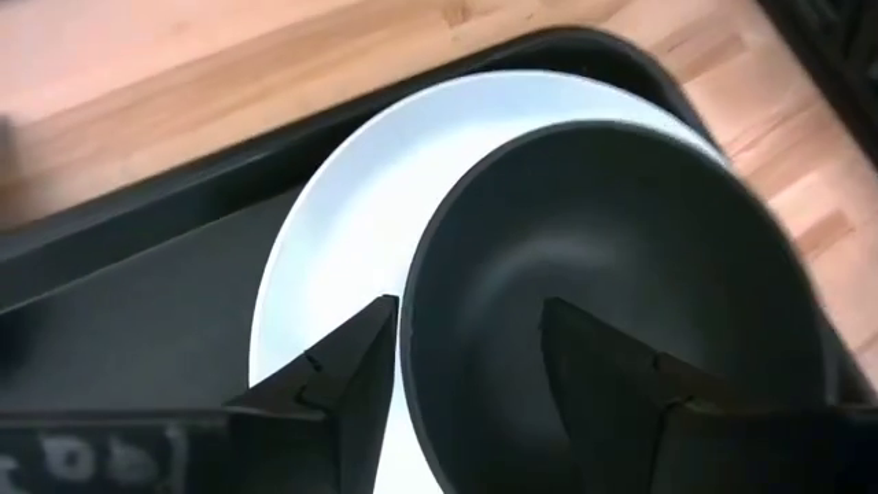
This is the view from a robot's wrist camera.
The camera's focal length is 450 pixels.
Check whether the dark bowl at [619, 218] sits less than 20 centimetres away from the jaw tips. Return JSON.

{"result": true}

